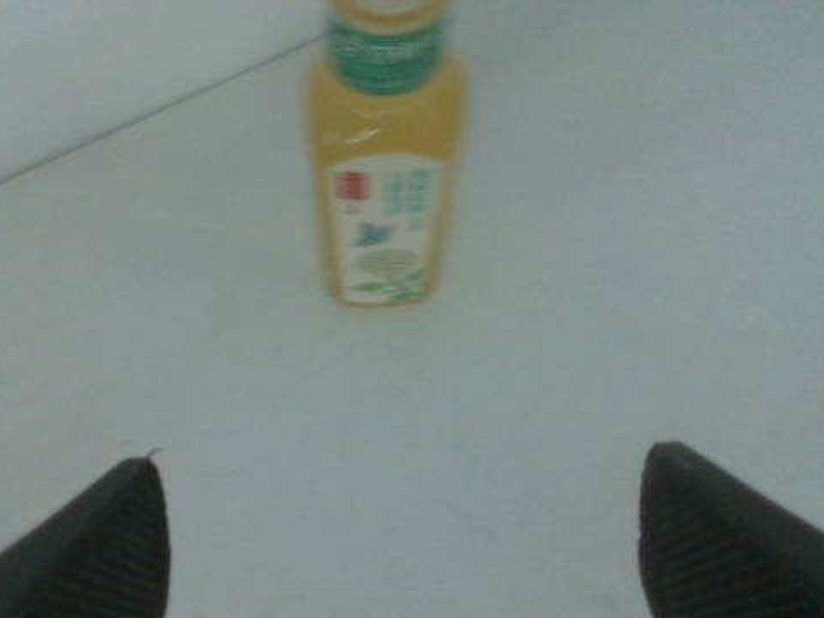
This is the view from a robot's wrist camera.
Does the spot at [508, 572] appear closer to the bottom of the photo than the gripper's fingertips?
yes
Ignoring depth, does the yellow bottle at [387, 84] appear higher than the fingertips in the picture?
yes
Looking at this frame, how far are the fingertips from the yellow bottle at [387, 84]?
approximately 172 millimetres
